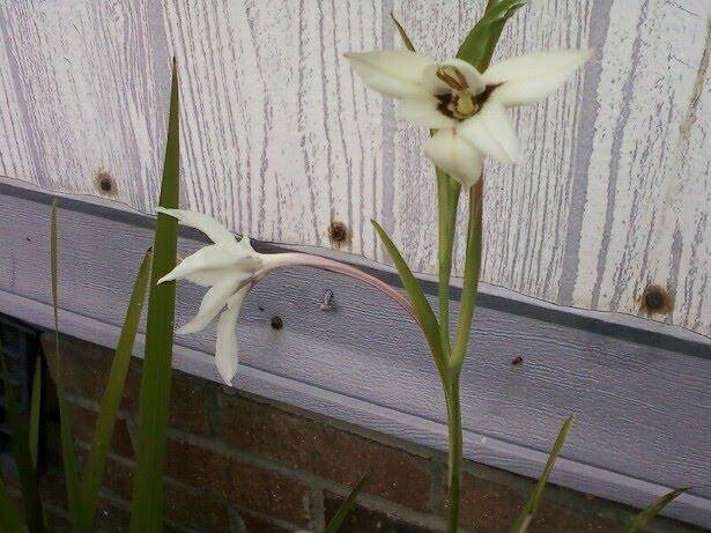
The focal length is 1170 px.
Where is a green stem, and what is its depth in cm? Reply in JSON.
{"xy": [468, 278], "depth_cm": 65.0}
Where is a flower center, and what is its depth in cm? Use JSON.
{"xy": [459, 95], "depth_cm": 59.6}
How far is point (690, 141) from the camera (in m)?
0.79
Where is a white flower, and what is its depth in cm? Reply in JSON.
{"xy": [241, 279], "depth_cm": 70.3}
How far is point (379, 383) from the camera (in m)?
1.00
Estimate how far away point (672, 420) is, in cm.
88.4
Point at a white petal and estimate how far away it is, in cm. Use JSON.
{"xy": [534, 75], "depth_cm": 57.8}
